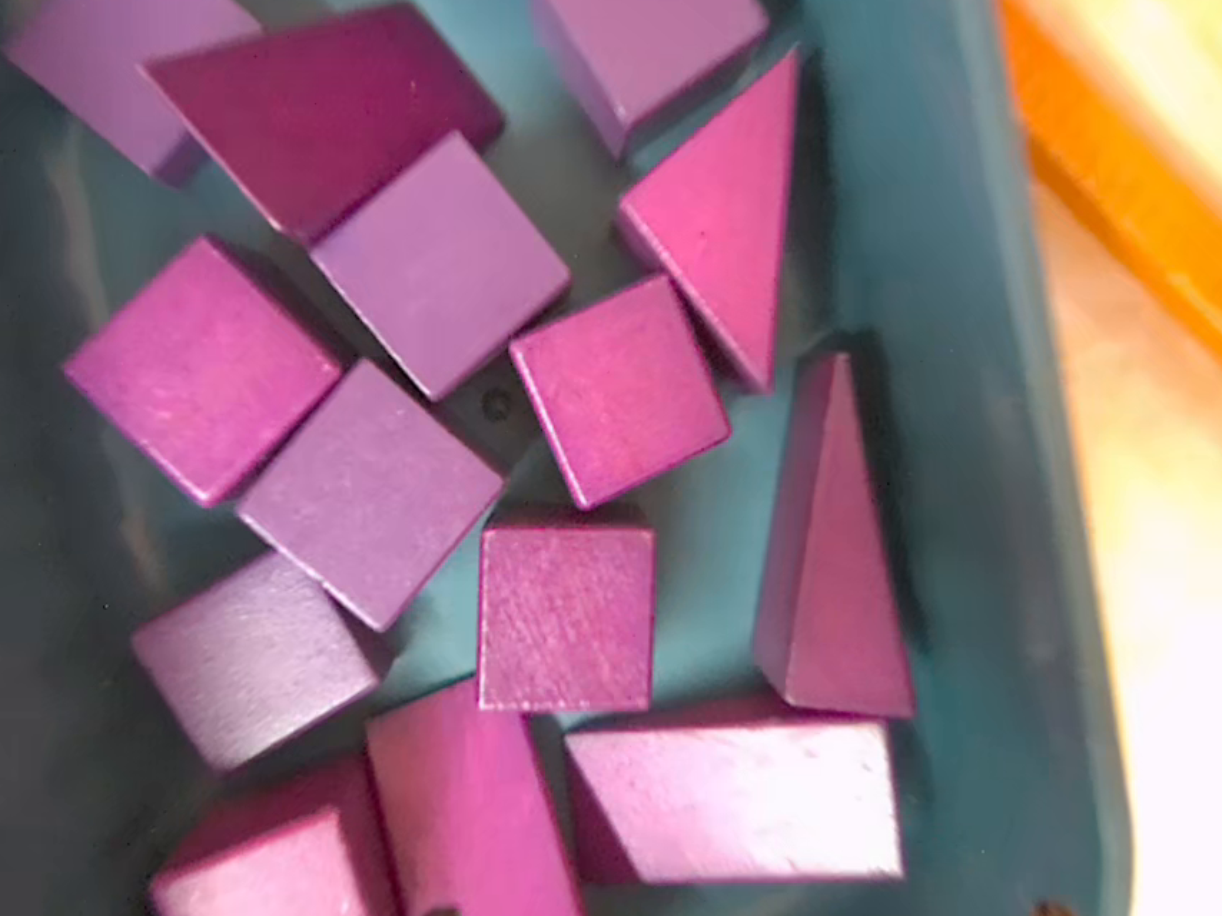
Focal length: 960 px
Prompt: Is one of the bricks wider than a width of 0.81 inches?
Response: Yes.

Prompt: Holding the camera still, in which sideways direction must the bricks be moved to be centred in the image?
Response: Right.

